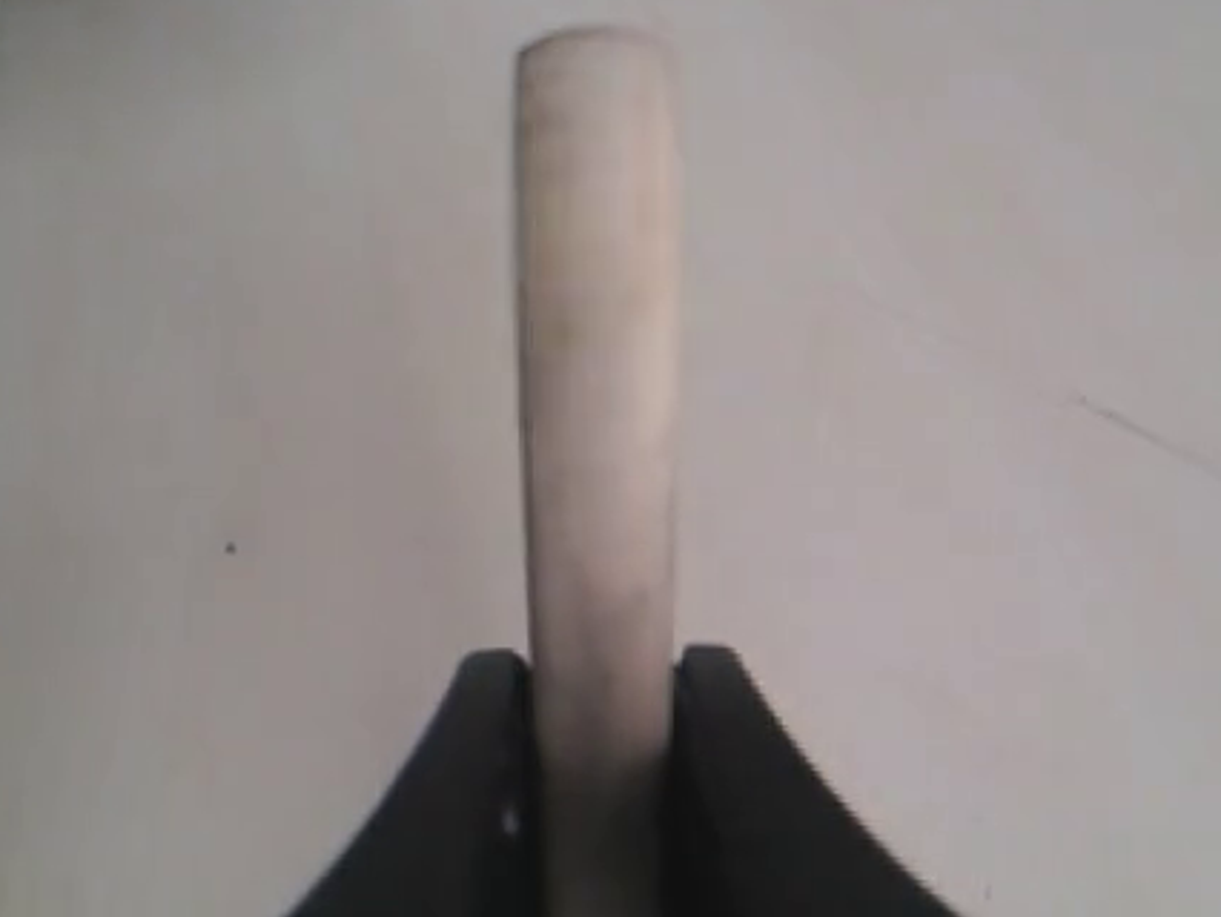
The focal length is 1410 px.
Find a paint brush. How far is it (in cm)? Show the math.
Position in the image: (603, 345)
Endpoints: (528, 567), (674, 567)
Apparent size = 674 − 528 = 146 px
True size ≈ 1.0 cm
Depth = focal length × true size ÷ apparent size = 1410 × 1.0 ÷ 146 = 9.7 cm
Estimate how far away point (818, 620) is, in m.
0.358
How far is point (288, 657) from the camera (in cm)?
36.2
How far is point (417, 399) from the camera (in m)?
0.426
